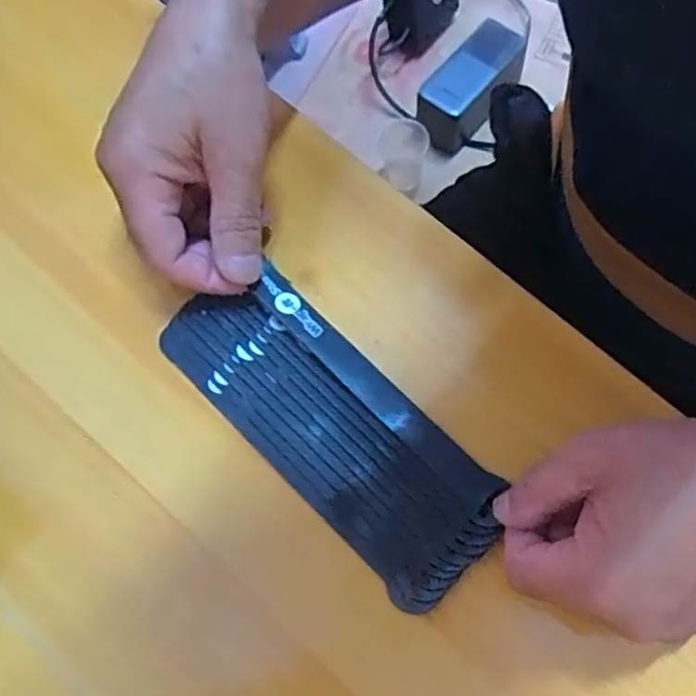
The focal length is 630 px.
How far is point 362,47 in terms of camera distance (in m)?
0.794

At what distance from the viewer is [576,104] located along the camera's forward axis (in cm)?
35.7

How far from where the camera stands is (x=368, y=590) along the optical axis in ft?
0.954

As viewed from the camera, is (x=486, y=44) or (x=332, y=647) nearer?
(x=332, y=647)

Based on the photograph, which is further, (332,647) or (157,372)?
(157,372)

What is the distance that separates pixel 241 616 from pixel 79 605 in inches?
3.14

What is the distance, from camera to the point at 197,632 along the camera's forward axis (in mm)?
289

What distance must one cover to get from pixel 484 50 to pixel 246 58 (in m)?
0.459

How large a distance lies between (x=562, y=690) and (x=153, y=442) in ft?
0.774

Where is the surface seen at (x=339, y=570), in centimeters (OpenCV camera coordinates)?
(-0.4, 10.8, 29.5)

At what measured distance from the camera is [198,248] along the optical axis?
0.354 m

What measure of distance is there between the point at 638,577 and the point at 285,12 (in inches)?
12.56

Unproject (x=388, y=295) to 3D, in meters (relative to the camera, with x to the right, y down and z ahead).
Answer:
(0.024, -0.026, 0.365)

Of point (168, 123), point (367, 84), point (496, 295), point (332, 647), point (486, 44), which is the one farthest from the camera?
point (367, 84)

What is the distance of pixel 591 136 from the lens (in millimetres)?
355

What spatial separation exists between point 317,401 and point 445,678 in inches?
5.91

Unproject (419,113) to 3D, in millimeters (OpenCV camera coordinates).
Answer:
(80, -238, 716)

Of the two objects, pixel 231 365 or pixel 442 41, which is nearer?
pixel 231 365

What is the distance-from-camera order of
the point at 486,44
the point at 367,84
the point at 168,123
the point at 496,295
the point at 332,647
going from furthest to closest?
1. the point at 367,84
2. the point at 486,44
3. the point at 496,295
4. the point at 168,123
5. the point at 332,647

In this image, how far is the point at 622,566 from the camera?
0.219 m

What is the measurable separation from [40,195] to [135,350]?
172mm

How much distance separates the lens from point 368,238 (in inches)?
15.06

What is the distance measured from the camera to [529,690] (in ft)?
0.866
